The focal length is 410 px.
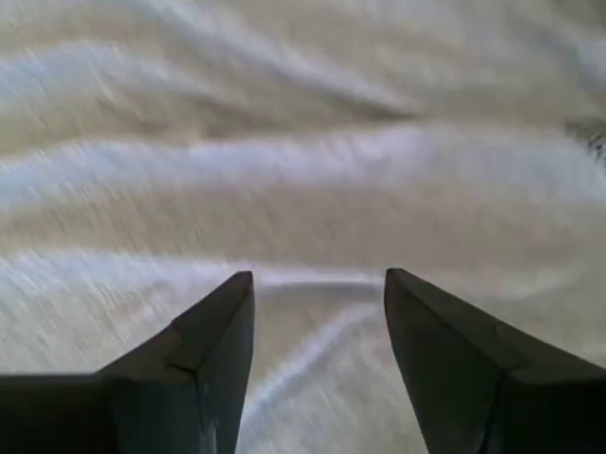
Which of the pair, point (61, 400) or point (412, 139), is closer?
point (61, 400)

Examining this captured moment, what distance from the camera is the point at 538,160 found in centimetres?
21.6

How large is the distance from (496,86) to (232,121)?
14.7 centimetres

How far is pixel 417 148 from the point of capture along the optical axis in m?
0.223

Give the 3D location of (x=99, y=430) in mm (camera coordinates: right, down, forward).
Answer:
(-18, 18, 34)

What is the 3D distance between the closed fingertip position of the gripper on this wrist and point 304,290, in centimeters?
10.4

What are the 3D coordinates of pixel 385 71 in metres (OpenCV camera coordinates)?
(0.047, -0.089, 0.234)

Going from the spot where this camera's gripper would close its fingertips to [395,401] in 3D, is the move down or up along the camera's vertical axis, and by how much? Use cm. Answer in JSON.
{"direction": "down", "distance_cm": 6.6}

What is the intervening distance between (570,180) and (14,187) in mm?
314

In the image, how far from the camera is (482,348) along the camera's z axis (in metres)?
0.066

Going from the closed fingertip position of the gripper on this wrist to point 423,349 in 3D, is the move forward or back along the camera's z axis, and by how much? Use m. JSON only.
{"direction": "back", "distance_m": 0.025}

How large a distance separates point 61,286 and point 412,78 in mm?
233

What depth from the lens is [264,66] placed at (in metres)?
0.242

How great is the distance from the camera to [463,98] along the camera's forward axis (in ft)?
0.742

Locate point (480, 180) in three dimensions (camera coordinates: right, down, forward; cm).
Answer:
(9.2, -2.4, 21.7)

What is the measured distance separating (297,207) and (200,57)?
0.115 metres

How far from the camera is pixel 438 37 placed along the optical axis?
23.5 centimetres

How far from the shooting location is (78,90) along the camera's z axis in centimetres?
25.0

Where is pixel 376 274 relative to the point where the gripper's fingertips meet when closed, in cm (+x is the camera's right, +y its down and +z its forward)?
(3.3, 0.5, 9.9)

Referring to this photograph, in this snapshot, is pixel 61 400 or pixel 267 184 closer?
pixel 61 400

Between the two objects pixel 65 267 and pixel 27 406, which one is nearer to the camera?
pixel 27 406

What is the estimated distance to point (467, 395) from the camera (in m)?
0.069

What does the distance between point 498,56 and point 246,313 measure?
0.217 m

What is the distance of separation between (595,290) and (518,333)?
0.535 feet

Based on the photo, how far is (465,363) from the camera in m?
0.070
